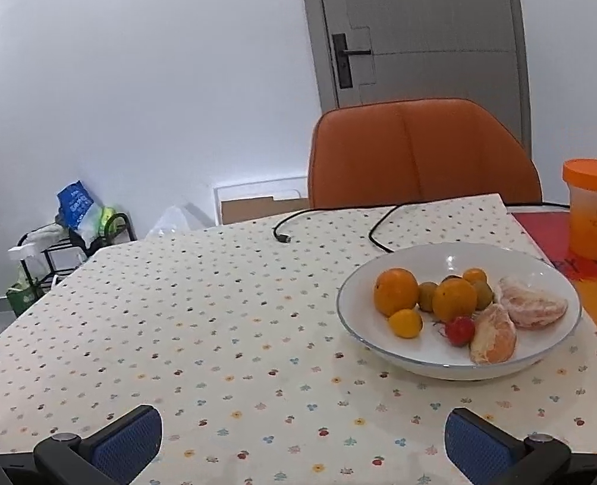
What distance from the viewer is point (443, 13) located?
1614 mm

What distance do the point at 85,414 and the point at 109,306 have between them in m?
0.219

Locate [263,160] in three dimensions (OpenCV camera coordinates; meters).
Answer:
(-0.154, -0.370, 1.965)

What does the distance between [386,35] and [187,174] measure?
3.564 feet

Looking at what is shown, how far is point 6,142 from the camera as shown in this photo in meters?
2.068

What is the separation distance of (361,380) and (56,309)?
45.1cm

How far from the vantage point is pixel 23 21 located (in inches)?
71.15

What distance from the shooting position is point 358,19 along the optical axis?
167.8 centimetres

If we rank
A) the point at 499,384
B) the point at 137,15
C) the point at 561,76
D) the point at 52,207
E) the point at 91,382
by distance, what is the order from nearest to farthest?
1. the point at 499,384
2. the point at 91,382
3. the point at 561,76
4. the point at 137,15
5. the point at 52,207

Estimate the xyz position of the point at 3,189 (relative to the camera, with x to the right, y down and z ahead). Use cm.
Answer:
(-171.1, -36.8, 217.3)

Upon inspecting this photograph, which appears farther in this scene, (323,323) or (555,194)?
(555,194)

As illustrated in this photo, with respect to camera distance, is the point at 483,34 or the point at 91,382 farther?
the point at 483,34

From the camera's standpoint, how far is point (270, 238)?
0.662 m

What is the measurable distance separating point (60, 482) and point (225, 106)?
196.5 centimetres

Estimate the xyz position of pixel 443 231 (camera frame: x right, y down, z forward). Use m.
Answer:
(0.198, -0.019, 0.588)

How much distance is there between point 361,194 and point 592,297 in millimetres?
471

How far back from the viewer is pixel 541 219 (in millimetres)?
592

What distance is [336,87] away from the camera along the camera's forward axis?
179.7cm

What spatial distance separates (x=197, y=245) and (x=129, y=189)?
1.582 metres

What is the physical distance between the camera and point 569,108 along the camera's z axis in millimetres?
1317

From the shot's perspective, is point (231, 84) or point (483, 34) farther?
point (231, 84)

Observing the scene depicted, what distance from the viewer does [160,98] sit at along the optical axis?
75.29 inches

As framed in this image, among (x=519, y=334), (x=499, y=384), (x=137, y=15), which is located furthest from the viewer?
(x=137, y=15)
